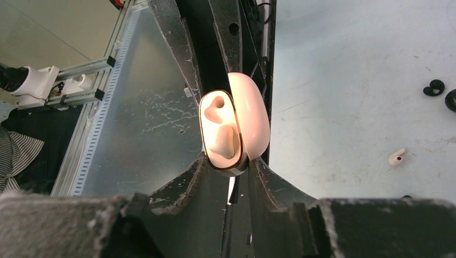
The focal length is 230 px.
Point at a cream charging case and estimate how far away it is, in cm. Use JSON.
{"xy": [233, 116], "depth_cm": 13.1}
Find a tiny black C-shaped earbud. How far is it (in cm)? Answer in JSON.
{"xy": [436, 84], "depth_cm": 35.2}
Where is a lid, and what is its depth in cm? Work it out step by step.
Pixel: (247, 99)
Edge pixels: (242, 73), (260, 154)
Size in the image = sqrt((260 - 242)**2 + (154 - 73)**2) = 83 px
Actual size ~ 4.6 cm
Distance = focal length * actual size / size in the image = 230 * 4.6 / 83 = 12.7 cm
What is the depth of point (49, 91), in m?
0.813
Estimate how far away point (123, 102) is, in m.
0.655
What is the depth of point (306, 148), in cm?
40.5
